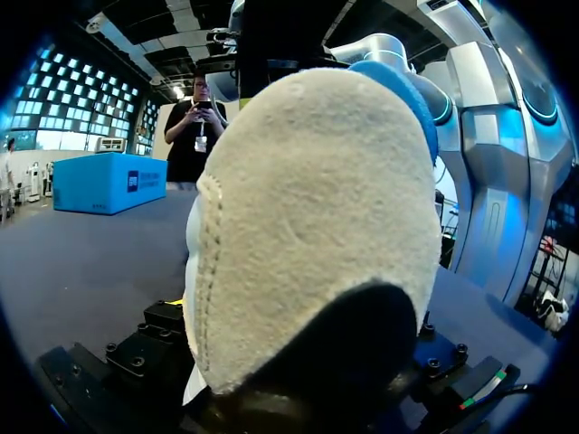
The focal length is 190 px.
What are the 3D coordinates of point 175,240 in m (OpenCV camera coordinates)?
(-0.162, 0.028, 0.242)

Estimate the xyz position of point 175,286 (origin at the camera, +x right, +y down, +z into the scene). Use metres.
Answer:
(-0.099, 0.057, 0.142)

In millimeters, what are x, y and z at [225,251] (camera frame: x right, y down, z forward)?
(-15, 7, 43)

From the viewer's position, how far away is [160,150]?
2.142 metres

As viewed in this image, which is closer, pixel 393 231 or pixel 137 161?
pixel 393 231

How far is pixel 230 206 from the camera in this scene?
0.045 m

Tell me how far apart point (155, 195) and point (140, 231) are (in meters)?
0.363

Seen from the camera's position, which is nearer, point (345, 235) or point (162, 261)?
point (345, 235)

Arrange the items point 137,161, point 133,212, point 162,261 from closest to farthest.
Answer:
1. point 162,261
2. point 133,212
3. point 137,161

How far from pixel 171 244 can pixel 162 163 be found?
494 mm

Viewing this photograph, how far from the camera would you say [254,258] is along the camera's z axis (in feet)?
0.134

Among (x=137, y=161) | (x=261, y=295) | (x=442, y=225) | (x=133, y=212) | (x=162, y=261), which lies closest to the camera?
(x=261, y=295)

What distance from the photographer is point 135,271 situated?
14.2 cm

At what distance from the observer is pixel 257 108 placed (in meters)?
0.046

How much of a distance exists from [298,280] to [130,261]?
21.5cm

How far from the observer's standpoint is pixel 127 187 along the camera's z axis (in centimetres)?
34.8

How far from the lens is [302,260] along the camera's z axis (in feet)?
0.128

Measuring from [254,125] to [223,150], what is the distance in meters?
0.011

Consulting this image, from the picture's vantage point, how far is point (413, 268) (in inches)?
1.63

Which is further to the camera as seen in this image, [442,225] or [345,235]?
[442,225]

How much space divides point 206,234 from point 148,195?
608mm

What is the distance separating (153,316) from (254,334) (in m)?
0.052

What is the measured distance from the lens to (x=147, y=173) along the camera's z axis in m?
0.453
